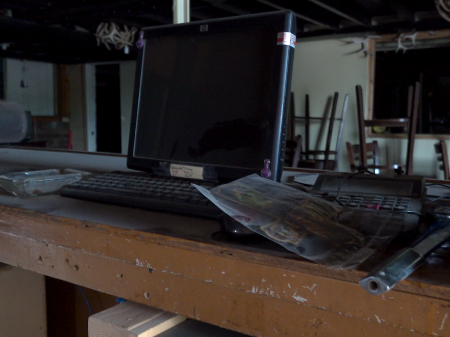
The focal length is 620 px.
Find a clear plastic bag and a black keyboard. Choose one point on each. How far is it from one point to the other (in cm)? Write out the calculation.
Clear plastic bag: at (306, 220), depth: about 99.7 cm
Black keyboard: at (145, 192), depth: about 124.7 cm
Difference in the image plane: about 31.0 cm
Depth difference = 124.7 - 99.7 = 25.0 cm
Total distance = sqrt(difference in the image plane^2 + depth difference^2) = sqrt(31.0^2 + 25.0^2) = 39.8 cm
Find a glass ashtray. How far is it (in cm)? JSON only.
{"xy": [38, 181], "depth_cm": 134.9}
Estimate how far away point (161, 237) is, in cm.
102.6
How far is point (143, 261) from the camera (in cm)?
105.4
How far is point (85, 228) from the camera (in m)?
1.110
